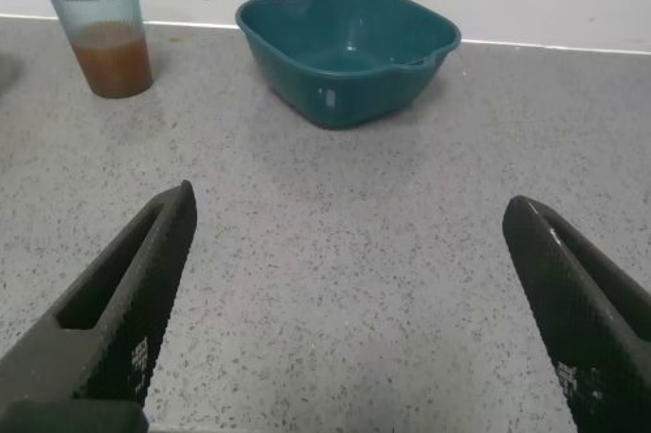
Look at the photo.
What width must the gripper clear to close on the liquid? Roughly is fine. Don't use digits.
seventy-one millimetres
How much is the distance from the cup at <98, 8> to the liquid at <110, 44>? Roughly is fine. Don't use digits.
thirty-four millimetres
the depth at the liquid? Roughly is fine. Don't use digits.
four hundred thirty-two millimetres
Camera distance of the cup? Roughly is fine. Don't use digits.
four hundred fifteen millimetres
